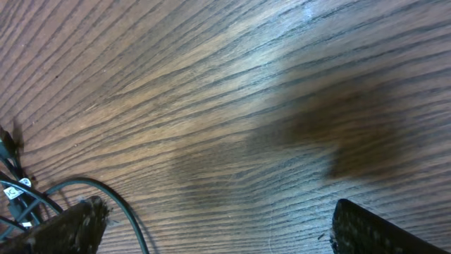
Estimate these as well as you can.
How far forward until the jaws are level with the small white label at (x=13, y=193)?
In the pointing direction, the distance still to close between the jaws and the small white label at (x=13, y=193) is 93 mm.
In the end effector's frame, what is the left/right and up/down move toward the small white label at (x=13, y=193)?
Aligning the claw with the small white label at (x=13, y=193) in the tool frame takes 197 mm left and 74 mm down.
